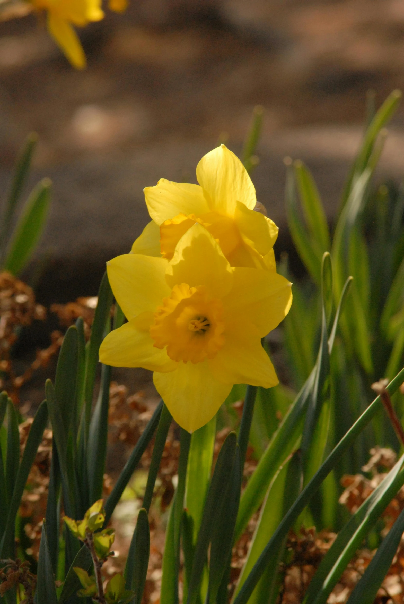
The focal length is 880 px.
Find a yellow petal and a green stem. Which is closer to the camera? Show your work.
Yellow petal: at (192, 394), depth ≈ 37.6 cm
Green stem: at (181, 492), depth ≈ 43.6 cm
Depths: 37.6 < 43.6
Answer: yellow petal
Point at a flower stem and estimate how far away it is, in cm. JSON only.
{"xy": [157, 455], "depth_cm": 40.5}
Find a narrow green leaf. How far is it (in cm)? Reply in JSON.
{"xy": [318, 390], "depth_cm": 45.5}
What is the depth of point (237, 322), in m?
0.371
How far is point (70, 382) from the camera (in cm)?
42.6
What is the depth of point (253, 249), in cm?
37.4
